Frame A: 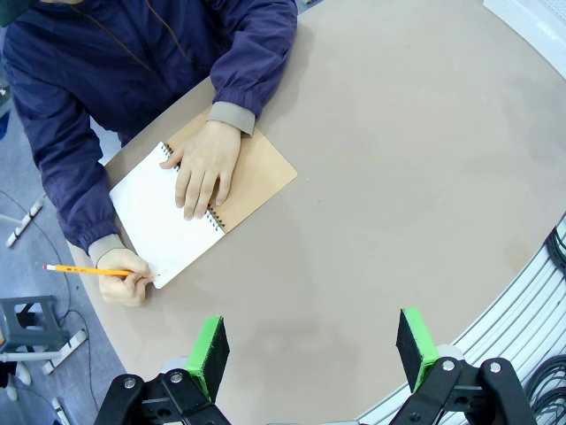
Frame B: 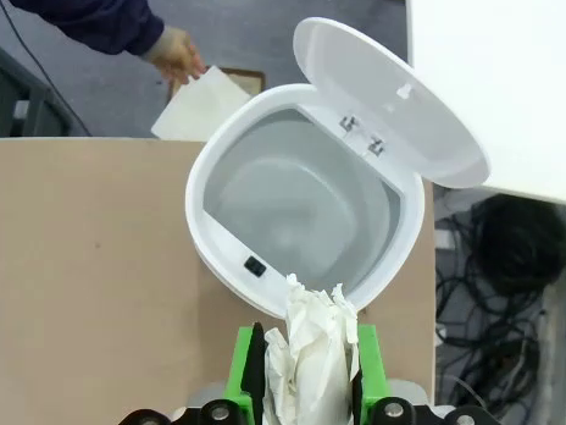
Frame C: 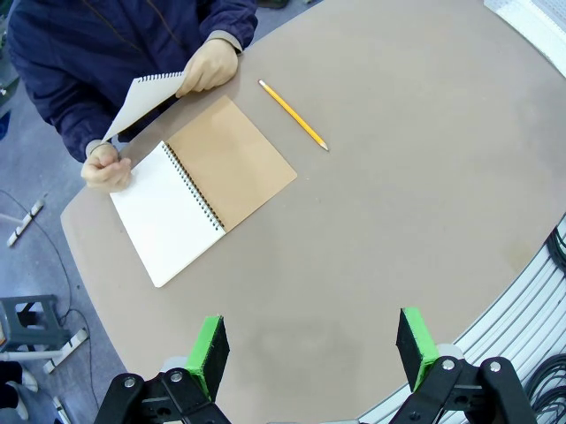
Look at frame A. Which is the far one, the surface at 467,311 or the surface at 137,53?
the surface at 137,53
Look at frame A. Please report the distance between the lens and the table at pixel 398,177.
438 mm
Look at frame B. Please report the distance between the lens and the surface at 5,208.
350 mm
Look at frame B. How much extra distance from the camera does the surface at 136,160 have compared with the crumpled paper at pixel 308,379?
253 mm
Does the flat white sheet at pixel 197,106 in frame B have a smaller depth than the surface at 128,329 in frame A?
no
